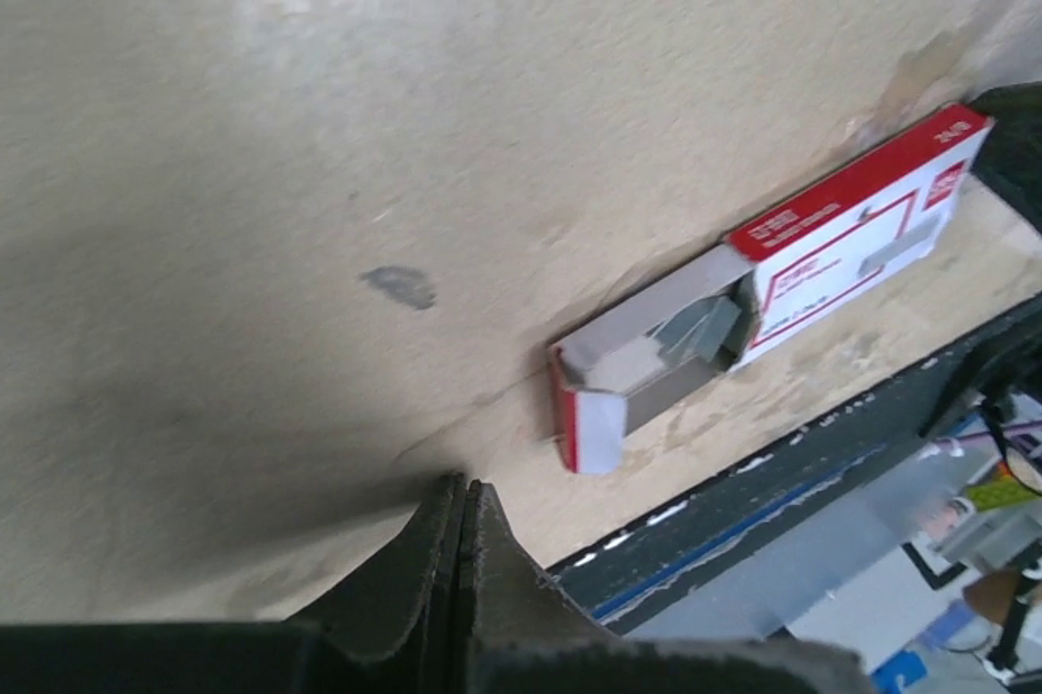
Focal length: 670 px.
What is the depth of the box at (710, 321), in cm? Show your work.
Real span ≈ 11.5 cm
Endpoints: (559, 422), (983, 139)
Apparent span = √((983 - 559)² + (422 - 139)²) = 510 px
Depth = focal length · real span / apparent span = 670 · 11.5 / 510 = 15.1 cm
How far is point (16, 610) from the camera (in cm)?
10.3
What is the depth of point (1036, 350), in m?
0.359
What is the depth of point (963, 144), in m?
0.146
